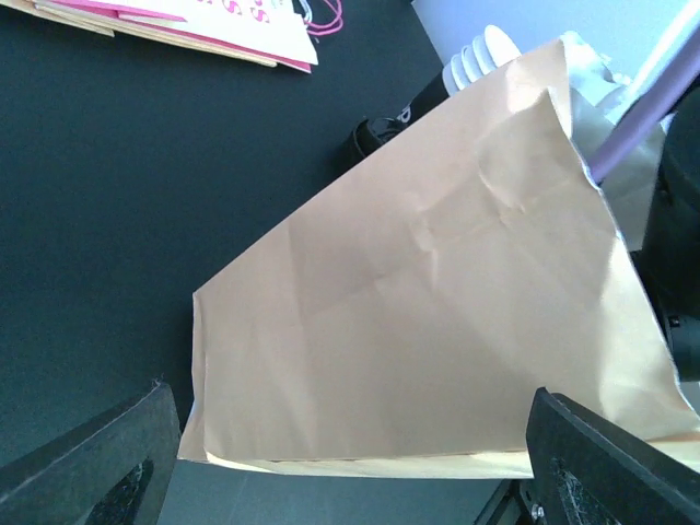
How far does the spot at (667, 257) lie from the point of view of this shot, in millimetres?
140 mm
If you stretched a string from the spot at (609, 412) straight to the spot at (278, 370), how long would it be, in millimetres?
129 mm
how much further is the spot at (278, 370) than the spot at (609, 412) from the cam
(Unit: millimetres)
93 mm
Judging by depth only, is the spot at (610, 505) nearer to the viewer than the spot at (33, 298)? (yes/no)
yes
From the camera, how far is the spot at (273, 350), in millimetres?
191 mm
What's the z-distance of the spot at (251, 184) from the camera, in millimetres?
386 mm
How far do you reckon the spot at (667, 257) is from the spot at (33, 298), in millimetres?
314 mm
